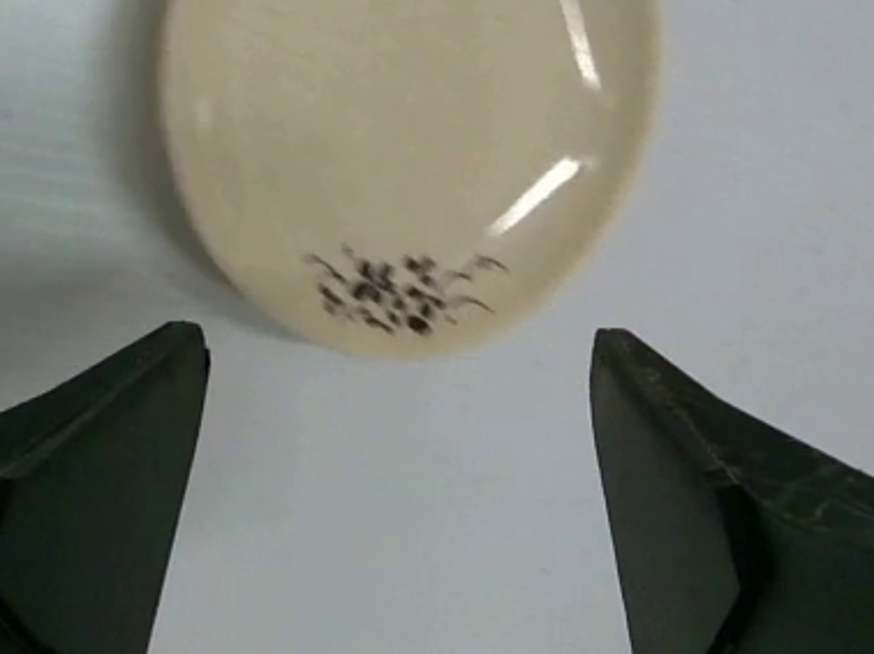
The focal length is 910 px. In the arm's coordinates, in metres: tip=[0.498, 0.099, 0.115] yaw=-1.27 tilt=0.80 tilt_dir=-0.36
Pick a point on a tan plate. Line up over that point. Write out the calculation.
Tan plate: pixel (410, 56)
Where the gripper would land: (214, 227)
Offset right in the image ~ 0.063 m
Offset up in the image ~ 0.038 m
Image right, in the arm's axes = (cos(yaw), sin(yaw)) = (cos(-1.27), sin(-1.27)) = (0.296, -0.955)
Image up, in the arm's axes = (-sin(yaw), cos(yaw)) = (0.955, 0.296)
Move = offset right * image right + offset up * image up = 0.063 * (0.296, -0.955) + 0.038 * (0.955, 0.296) = (0.055, -0.049) m
Target = tip + move = (0.498, 0.099) + (0.055, -0.049) = (0.553, 0.050) m
Distance to move = sqrt(0.055**2 + (-0.049)**2) = 0.074 m
Lined up before the move (within 0.02 m)? 0.074 >= 0.02, so no
